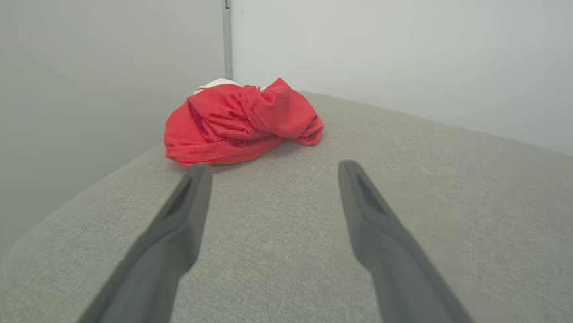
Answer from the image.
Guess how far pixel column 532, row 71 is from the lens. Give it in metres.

About 0.567 m

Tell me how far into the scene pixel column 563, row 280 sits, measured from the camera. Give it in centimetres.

About 24.1 cm

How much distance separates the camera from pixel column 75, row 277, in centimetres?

About 24.7 cm

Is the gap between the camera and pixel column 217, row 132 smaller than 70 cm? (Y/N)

Y

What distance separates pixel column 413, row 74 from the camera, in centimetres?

About 67.6 cm

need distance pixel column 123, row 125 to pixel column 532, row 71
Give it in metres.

About 0.809 m

